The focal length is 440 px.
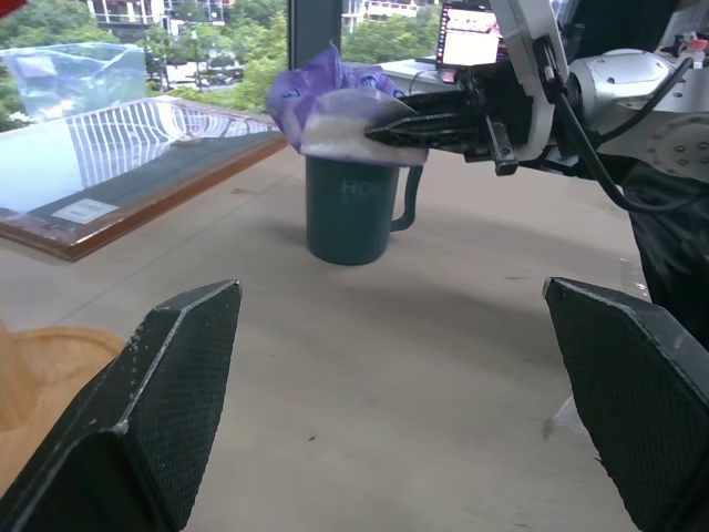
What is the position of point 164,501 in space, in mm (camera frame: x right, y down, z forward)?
(-28, 34, 63)

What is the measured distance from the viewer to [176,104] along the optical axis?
705 mm

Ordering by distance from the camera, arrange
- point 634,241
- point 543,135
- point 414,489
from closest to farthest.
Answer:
point 414,489 < point 543,135 < point 634,241

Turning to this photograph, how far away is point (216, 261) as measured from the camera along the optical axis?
0.36 metres

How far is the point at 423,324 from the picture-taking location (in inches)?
12.12

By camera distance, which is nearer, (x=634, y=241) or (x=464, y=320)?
(x=464, y=320)

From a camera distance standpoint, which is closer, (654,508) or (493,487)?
(654,508)

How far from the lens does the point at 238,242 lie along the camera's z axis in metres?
0.39

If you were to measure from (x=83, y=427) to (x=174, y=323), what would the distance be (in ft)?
0.06

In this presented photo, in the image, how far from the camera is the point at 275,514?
19.1cm

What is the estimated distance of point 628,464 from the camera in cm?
7.1

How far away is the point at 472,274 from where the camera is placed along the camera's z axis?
1.201 feet

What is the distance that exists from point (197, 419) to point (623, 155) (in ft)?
1.05

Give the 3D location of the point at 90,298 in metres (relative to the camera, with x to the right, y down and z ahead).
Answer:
(-0.187, 0.022, 0.307)

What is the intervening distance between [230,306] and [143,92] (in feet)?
3.20

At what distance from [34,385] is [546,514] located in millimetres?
250

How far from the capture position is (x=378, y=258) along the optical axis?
37.8 centimetres
